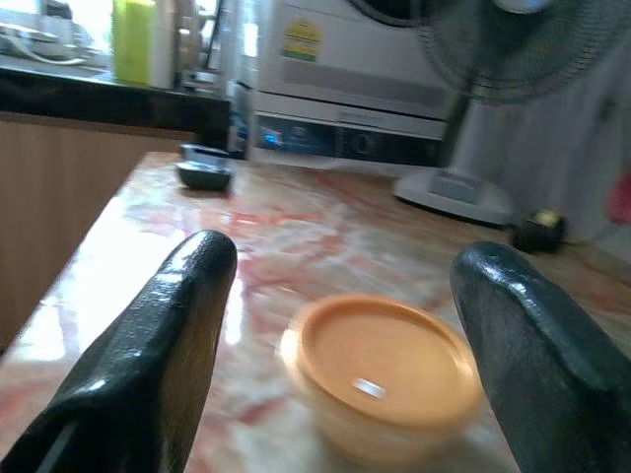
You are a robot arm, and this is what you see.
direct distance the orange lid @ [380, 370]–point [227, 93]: 93cm
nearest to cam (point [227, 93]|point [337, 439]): Point [337, 439]
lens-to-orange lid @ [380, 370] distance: 25cm
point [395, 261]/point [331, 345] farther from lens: Point [395, 261]
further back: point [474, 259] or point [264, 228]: Point [264, 228]
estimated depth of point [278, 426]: 25cm
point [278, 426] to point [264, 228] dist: 31cm
